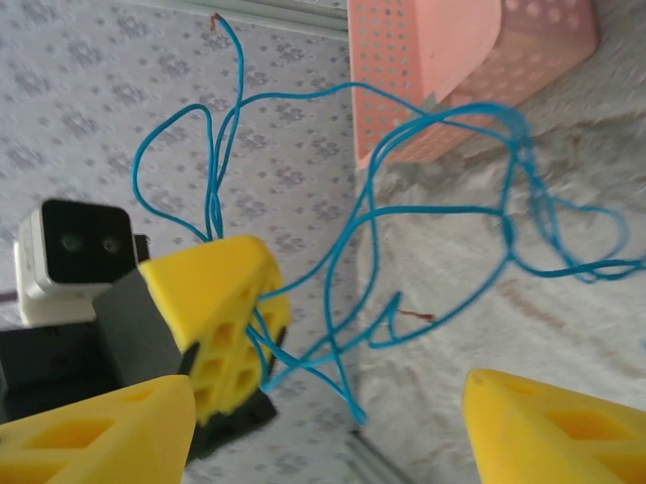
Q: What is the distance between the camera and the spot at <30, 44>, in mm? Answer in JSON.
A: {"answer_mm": 587}
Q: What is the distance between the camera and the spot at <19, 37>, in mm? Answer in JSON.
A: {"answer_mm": 584}
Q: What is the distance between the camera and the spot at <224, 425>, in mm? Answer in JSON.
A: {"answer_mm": 157}
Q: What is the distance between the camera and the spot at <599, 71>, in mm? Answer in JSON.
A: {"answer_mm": 240}
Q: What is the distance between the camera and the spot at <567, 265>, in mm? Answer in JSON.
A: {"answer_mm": 258}
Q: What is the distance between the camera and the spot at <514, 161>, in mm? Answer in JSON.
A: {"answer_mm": 303}
